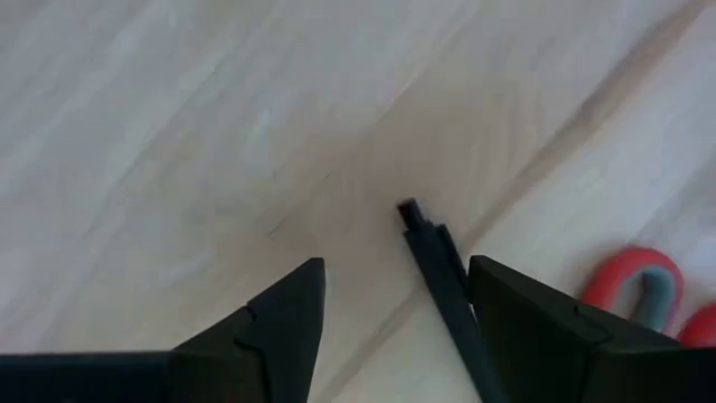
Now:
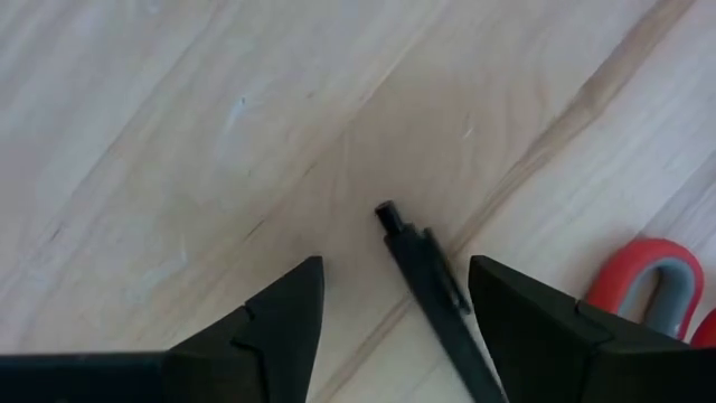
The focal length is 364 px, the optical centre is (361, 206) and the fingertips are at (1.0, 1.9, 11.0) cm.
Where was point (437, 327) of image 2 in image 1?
[447, 319]
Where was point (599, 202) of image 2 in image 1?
[593, 214]
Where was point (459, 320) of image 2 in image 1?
[464, 311]
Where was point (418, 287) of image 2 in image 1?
[432, 280]
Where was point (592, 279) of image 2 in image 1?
[587, 278]
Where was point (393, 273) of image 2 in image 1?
[410, 266]
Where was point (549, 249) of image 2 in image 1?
[548, 250]
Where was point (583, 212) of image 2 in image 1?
[580, 219]
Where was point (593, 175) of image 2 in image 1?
[589, 188]
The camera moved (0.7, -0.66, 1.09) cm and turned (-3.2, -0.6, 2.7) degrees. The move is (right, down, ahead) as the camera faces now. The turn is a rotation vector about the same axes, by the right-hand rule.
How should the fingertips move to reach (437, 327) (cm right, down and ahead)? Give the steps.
Match in image 1: (447, 319)
Lens distortion: small
Without the rotation = (447, 319) rotated by (3.2, 0.6, -2.7) degrees = (454, 293)
Shift in y = 293 - 327 = -34 px
Pixels from centre = 293 - 206 = 87 px
Depth = (focal length · move down - pixels from centre · move ahead) / shift = (364 · (-0.66) - 87 · 1.09) / (-34) = (-240.24 - 94.83) / (-34) = -335.07 / (-34) = 9.9 cm
Right of the camera = (x - centre x) · depth / focal length = (437 - 361) · 9.9 / 364 = 2.1 cm
Down from the camera = (y - centre y) · depth / focal length = (327 - 206) · 9.9 / 364 = 3.3 cm
Offset = (right, down, depth) - fingertips = (2.1, 3.3, 9.9) - (1.0, 1.9, 11.0) = (1.1, 1.4, -1.1) cm
Would the fingertips close on that exact spot? yes
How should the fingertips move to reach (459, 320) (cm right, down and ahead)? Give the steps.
Match in image 1: (464, 311)
Lens distortion: small
Without the rotation = (464, 311) rotated by (3.2, 0.6, -2.7) degrees = (471, 285)
Shift in y = 285 - 320 = -35 px
Pixels from centre = 285 - 206 = 79 px
Depth = (focal length · move down - pixels from centre · move ahead) / shift = (364 · (-0.66) - 79 · 1.09) / (-35) = (-240.24 - 86.11) / (-35) = -326.35 / (-35) = 9.3 cm
Right of the camera = (x - centre x) · depth / focal length = (459 - 361) · 9.3 / 364 = 2.5 cm
Down from the camera = (y - centre y) · depth / focal length = (320 - 206) · 9.3 / 364 = 2.9 cm
Offset = (right, down, depth) - fingertips = (2.5, 2.9, 9.3) - (1.0, 1.9, 11.0) = (1.5, 1.0, -1.7) cm
Would the fingertips close on that exact spot? yes
